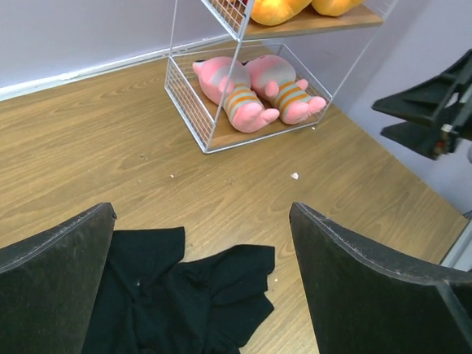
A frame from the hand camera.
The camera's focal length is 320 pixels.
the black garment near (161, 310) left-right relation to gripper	Left.
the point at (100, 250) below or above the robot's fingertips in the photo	Below.
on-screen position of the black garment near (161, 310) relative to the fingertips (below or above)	Below.
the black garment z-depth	16.0 in.
